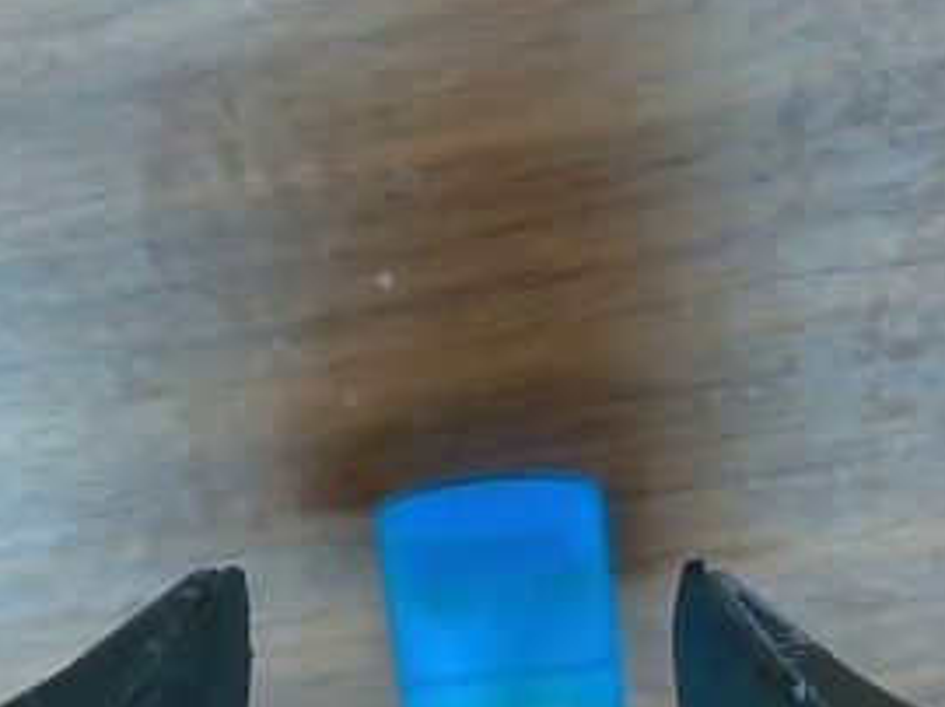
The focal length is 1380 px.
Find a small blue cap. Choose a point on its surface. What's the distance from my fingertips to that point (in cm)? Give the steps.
Where the fingertips would meet: at (456, 593), depth ~ 14.9 cm
Small blue cap: at (502, 617), depth ~ 15.5 cm
Ahead = object depth - fingertip depth = 15.5 - 14.9 = 0.6 cm
Right of the fingertips ~ 0.5 cm
Down from the fingertips ~ 0.3 cm
Distance = sqrt(ahead**2 + right**2 + down**2) = sqrt(0.6**2 + 0.5**2 + 0.3**2) = 0.8 cm
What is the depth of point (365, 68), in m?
0.144
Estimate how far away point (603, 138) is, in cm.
14.7
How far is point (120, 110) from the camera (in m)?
0.145
